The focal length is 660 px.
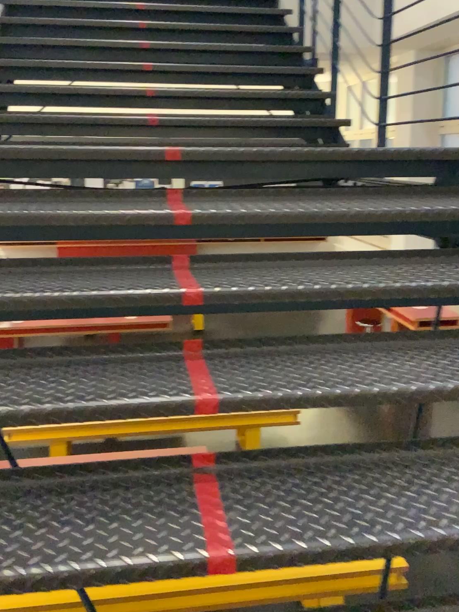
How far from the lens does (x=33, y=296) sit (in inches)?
64.0

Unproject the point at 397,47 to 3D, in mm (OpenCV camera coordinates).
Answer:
(819, -1259, 3171)

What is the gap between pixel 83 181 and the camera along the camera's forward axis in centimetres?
215

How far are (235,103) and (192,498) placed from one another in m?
3.11

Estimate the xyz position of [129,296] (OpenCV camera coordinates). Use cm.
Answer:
(-25, -2, 166)

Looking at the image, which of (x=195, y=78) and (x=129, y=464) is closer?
(x=129, y=464)

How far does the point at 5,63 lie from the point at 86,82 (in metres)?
0.58

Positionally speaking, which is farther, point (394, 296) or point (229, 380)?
point (394, 296)

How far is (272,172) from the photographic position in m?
2.31

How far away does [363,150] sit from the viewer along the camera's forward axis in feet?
8.03

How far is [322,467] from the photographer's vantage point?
145cm

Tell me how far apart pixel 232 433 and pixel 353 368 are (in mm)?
327

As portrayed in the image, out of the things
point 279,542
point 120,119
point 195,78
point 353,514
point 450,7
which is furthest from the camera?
point 195,78

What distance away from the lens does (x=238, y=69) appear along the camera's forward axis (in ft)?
14.3

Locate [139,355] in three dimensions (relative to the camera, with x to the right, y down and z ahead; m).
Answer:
(-0.22, 0.12, 1.63)

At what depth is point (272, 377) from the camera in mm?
1525

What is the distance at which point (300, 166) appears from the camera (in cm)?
235

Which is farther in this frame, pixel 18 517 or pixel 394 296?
pixel 394 296

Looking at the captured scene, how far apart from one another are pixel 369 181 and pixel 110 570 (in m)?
1.64

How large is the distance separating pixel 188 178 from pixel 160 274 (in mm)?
567

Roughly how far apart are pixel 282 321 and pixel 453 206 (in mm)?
800

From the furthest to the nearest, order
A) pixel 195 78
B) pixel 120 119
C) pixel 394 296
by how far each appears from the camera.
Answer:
pixel 195 78
pixel 120 119
pixel 394 296

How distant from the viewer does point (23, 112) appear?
360 cm
